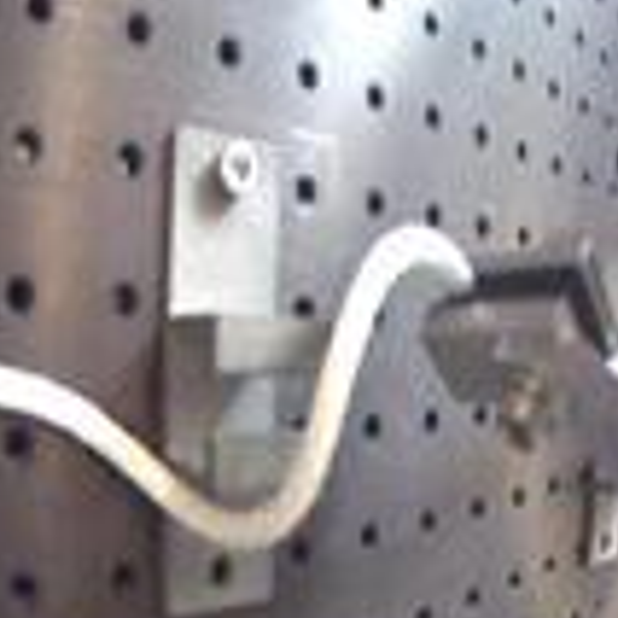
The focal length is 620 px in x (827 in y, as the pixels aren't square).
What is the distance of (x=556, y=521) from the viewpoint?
0.230m

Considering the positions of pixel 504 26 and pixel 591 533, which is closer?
pixel 504 26

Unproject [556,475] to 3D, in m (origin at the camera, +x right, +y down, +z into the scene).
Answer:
(0.100, 0.050, 0.231)

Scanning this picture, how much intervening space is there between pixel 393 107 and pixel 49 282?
0.352ft

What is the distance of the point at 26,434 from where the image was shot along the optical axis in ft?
0.442

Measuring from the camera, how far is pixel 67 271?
12.6cm

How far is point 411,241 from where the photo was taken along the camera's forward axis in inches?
4.71

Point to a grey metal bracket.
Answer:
[218, 300]

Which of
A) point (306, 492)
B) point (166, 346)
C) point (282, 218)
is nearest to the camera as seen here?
point (306, 492)

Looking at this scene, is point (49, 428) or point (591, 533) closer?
point (49, 428)

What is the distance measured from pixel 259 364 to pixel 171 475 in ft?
0.100

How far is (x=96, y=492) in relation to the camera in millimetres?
129

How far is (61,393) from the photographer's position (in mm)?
121

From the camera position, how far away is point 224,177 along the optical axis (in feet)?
0.457

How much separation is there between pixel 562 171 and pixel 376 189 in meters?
0.105

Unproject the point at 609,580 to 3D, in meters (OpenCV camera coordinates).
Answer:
(0.144, 0.098, 0.259)

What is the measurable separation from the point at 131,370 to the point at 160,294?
0.015 meters

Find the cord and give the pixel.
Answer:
(329, 422)

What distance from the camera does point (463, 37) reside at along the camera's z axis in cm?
20.1
